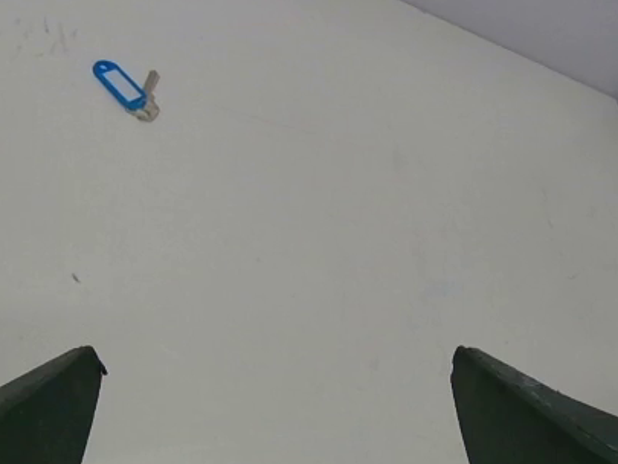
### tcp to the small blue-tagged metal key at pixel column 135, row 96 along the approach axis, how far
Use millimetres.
Something like 317 millimetres.

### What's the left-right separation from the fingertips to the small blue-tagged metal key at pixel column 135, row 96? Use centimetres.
It's 10.9 centimetres to the left.

